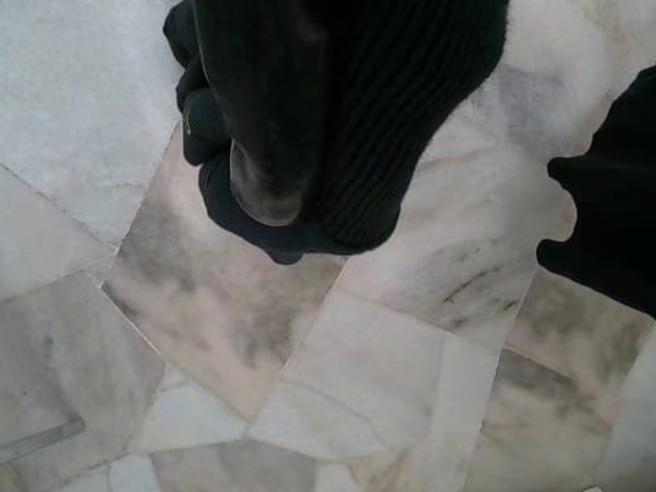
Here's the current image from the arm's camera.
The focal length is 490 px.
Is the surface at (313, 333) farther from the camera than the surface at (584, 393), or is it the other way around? The surface at (584, 393)
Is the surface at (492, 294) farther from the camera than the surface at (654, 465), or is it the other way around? The surface at (654, 465)
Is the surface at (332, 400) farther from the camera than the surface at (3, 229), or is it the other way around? The surface at (332, 400)
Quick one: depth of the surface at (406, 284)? 81.0 centimeters
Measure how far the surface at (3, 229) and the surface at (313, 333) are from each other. 47.2 centimeters
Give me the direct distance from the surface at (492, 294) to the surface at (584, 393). 33.0 centimeters
